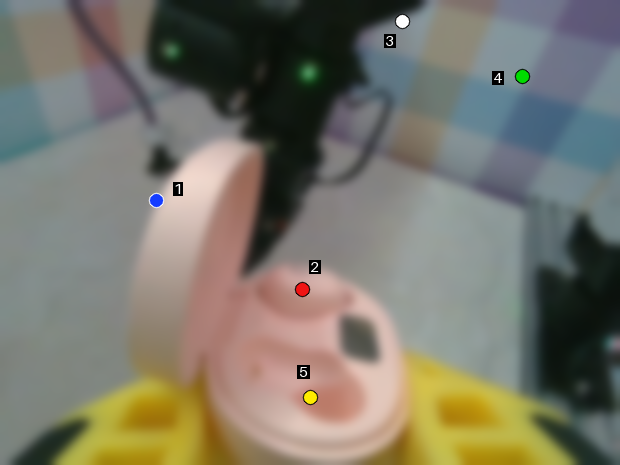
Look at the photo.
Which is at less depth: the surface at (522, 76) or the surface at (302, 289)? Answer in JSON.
{"result": "surface at (302, 289)"}

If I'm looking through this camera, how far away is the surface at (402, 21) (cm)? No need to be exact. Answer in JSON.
{"result_cm": 63}

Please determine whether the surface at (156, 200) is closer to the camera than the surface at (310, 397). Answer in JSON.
{"result": false}

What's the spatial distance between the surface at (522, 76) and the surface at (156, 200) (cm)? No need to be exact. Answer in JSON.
{"result_cm": 59}

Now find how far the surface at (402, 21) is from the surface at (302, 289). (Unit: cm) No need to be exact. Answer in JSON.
{"result_cm": 68}

